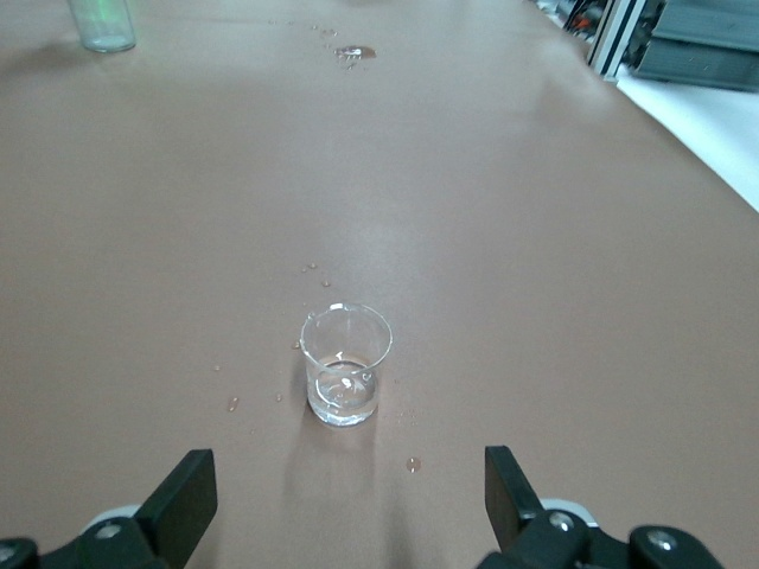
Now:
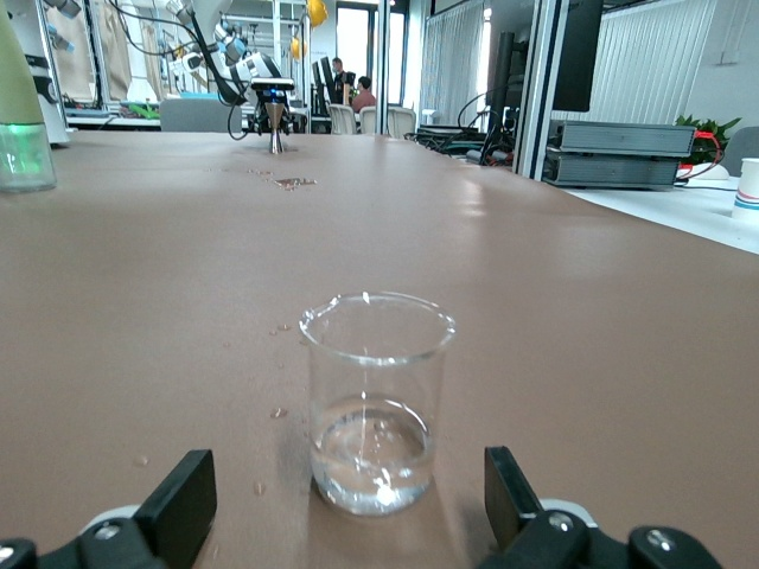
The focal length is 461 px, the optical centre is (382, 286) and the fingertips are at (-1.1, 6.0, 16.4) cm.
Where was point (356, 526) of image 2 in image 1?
[327, 431]
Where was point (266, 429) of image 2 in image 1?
[287, 357]
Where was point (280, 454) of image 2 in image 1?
[294, 376]
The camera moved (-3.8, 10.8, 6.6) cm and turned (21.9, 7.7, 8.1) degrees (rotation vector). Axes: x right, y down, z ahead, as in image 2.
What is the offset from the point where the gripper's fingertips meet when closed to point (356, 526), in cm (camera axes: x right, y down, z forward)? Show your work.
Match in image 1: (327, 431)
Lens distortion: small
Corrected for the turn = (327, 431) rotated by (-21.9, -7.7, -8.1) degrees = (283, 686)
Disparity in y = 686 - 526 = 160 px
Pixels from centre = 686 - 286 = 400 px
Depth = (focal length * move down - pixels from centre * move ahead) / disparity = (461 * 10.8 - 400 * 6.6) / 160 = (4978.8 - 2640) / 160 = 2338.8 / 160 = 14.6 cm
Right of the camera = (x - centre x) * depth / focal length = (356 - 382) * 14.6 / 461 = -0.8 cm
Down from the camera = (y - centre y) * depth / focal length = (526 - 286) * 14.6 / 461 = 7.6 cm
From the fingertips = (right, down, depth) - fingertips = (-0.8, 7.6, 14.6) - (-1.1, 6.0, 16.4) = (0.3, 1.6, -1.8) cm
Is that point where the fingertips would close? maybe
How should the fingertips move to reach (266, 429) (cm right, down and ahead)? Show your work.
Match in image 1: (287, 357)
Lens distortion: small
Corrected for the turn = (287, 357) rotated by (-21.9, -7.7, -8.1) degrees = (226, 588)
Disparity in y = 588 - 429 = 159 px
Pixels from centre = 588 - 286 = 302 px
Depth = (focal length * move down - pixels from centre * move ahead) / disparity = (461 * 10.8 - 302 * 6.6) / 159 = (4978.8 - 1993.2) / 159 = 2985.6 / 159 = 18.8 cm
Right of the camera = (x - centre x) * depth / focal length = (266 - 382) * 18.8 / 461 = -4.7 cm
Down from the camera = (y - centre y) * depth / focal length = (429 - 286) * 18.8 / 461 = 5.8 cm
From the fingertips = (right, down, depth) - fingertips = (-4.7, 5.8, 18.8) - (-1.1, 6.0, 16.4) = (-3.6, -0.2, 2.4) cm
Is that point where the fingertips would close? no
